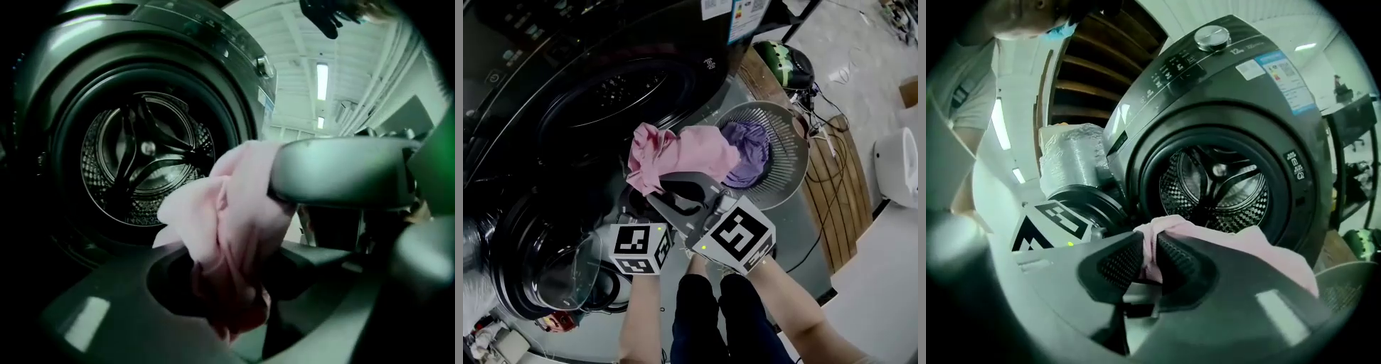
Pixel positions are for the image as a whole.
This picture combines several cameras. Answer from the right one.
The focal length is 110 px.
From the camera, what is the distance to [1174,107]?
0.602 feet

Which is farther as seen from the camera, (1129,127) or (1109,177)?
(1109,177)

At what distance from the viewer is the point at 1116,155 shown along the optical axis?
35.8 cm

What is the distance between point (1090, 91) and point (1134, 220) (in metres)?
1.427

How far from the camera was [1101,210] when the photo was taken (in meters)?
0.337

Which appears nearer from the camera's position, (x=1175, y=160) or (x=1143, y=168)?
(x=1143, y=168)

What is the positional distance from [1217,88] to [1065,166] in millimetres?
647

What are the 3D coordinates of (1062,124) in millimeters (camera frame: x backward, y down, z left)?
(-578, -389, 652)

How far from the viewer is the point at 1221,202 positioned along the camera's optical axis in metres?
0.583

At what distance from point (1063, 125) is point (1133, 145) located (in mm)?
683

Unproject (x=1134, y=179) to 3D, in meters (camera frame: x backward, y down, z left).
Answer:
(-0.329, -0.001, 0.059)

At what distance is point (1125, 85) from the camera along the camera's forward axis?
1.147 meters

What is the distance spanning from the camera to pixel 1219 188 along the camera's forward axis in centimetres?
58.0

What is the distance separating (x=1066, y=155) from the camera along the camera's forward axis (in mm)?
459

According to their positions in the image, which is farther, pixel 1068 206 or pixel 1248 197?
pixel 1248 197

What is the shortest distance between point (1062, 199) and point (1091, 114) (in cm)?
125.4

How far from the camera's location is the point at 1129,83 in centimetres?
115.2
